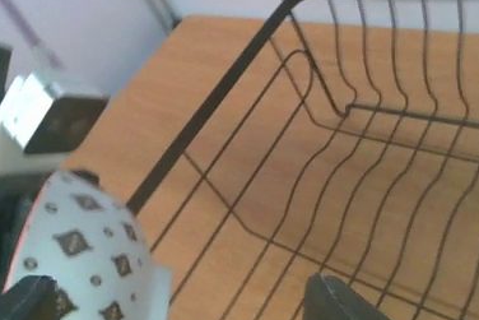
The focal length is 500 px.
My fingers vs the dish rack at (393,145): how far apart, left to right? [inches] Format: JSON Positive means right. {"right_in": 7.9}
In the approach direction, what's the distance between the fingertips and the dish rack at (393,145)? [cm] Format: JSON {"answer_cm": 35.0}
